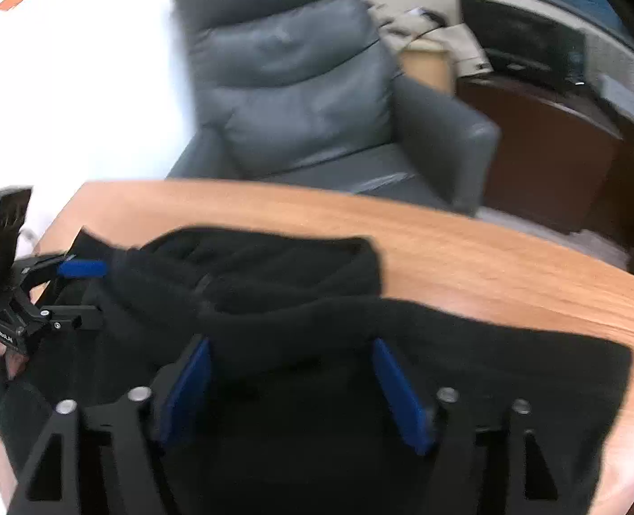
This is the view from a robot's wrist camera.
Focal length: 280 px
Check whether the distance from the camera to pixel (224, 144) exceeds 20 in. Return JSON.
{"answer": true}
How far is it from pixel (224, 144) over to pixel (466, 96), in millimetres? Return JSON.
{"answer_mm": 844}
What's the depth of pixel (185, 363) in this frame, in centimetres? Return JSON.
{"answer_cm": 8.7}
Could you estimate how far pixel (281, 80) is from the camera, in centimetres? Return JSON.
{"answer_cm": 68.6}
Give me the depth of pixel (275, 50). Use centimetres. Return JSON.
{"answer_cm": 61.8}
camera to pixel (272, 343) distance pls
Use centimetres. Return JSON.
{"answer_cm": 12.5}
